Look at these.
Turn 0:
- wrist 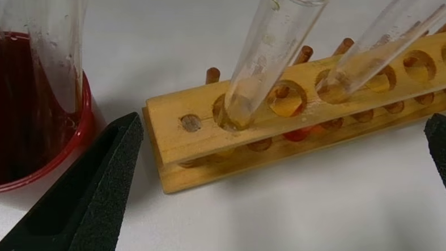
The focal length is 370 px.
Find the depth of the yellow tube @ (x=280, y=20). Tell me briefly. I'd estimate 106mm.
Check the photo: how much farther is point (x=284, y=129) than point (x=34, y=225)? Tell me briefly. My estimate is 111mm.
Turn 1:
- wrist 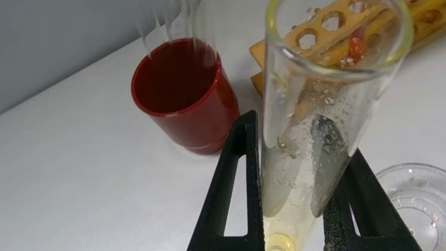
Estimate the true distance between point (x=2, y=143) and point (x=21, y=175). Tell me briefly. It's about 63mm.
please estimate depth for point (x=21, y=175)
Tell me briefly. The depth is 443mm.
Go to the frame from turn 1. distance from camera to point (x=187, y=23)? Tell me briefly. It's about 480mm away.
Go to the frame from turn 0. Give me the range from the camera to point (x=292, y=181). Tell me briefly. Roughly 271mm.
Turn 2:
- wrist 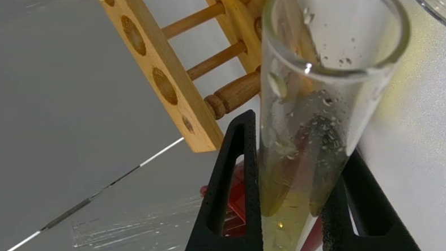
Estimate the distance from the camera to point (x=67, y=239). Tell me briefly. Estimated at 371mm.
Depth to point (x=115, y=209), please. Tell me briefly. Roughly 390mm.
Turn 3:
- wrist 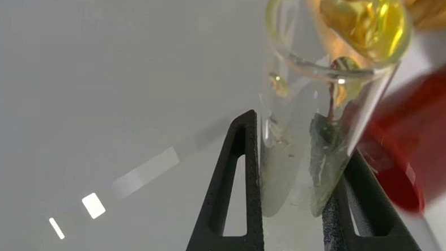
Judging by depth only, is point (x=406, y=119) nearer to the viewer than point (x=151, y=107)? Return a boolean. True
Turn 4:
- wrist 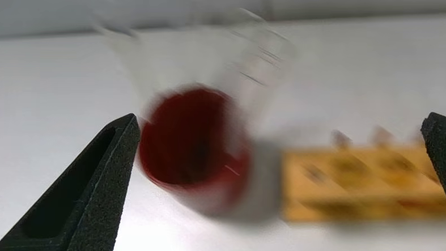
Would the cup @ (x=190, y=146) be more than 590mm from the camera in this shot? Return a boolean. False
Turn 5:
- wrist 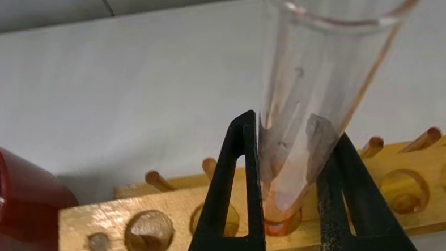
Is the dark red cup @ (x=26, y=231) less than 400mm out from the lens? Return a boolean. True
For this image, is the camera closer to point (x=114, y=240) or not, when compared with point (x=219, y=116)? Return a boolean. True
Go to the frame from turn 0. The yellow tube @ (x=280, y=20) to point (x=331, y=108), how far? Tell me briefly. Close to 102mm.
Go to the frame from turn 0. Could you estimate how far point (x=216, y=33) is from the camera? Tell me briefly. That's 311mm.
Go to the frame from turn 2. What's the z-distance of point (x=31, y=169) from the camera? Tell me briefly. 364mm, roughly.
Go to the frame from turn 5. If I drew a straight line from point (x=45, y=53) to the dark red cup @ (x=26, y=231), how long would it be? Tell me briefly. Approximately 182mm.
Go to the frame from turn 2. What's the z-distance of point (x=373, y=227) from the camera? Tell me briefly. 84mm, roughly.
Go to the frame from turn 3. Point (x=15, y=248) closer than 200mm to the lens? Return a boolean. False
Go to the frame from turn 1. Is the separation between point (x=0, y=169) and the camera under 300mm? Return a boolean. False
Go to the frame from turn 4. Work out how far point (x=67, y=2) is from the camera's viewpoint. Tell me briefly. The camera is 408mm from point (x=67, y=2).
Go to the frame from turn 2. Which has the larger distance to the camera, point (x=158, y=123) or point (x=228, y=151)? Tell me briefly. Looks like point (x=158, y=123).
